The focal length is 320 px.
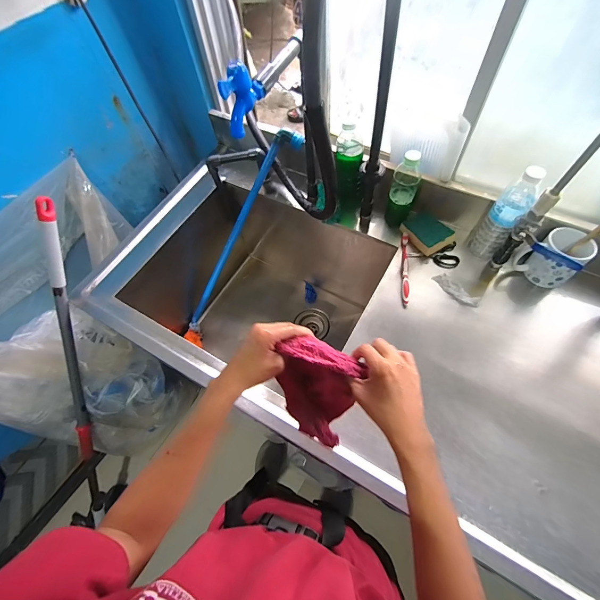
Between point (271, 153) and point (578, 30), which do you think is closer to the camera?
point (578, 30)

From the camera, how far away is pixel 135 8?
0.753 meters

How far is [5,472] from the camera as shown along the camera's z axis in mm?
1283

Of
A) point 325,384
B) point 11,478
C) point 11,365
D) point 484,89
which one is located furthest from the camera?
point 11,478

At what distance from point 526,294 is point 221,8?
98.5 centimetres

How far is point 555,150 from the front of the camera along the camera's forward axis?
63.3cm

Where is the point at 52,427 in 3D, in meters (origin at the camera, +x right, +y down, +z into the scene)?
(-0.672, 0.346, 0.874)

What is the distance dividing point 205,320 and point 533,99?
100.4cm

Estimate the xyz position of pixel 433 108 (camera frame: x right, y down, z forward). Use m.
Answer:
(0.279, -0.402, 0.674)

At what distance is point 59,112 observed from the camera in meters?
0.722

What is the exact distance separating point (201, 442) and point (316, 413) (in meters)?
0.164

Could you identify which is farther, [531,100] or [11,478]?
[11,478]

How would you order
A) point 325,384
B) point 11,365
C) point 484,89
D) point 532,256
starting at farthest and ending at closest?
point 11,365
point 532,256
point 484,89
point 325,384

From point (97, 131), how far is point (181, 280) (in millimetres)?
421

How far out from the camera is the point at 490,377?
0.617 m

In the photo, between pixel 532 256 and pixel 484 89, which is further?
pixel 532 256

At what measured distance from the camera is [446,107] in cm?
65.5

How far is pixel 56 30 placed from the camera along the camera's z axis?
646mm

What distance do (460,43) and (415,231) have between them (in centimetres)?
34.7

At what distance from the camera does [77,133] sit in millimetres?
768

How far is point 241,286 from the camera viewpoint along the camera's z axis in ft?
3.912

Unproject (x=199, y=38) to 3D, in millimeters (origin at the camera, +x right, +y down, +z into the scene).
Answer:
(-243, -635, 781)

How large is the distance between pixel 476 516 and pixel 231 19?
46.75 inches
